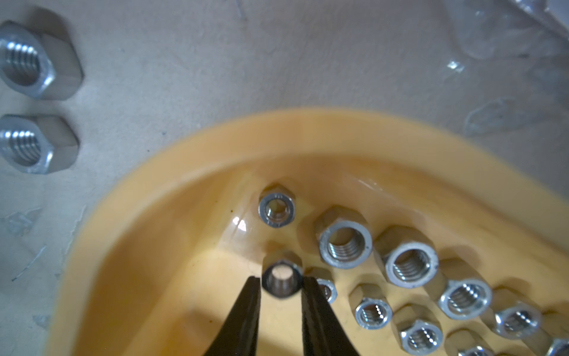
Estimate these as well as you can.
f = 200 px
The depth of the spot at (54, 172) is 3.8 inches.
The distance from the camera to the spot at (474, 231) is 4.0 inches.
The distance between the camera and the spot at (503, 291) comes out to 4.2 inches.
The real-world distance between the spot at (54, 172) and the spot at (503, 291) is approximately 9.3 inches.
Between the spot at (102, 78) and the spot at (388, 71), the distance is 5.0 inches.
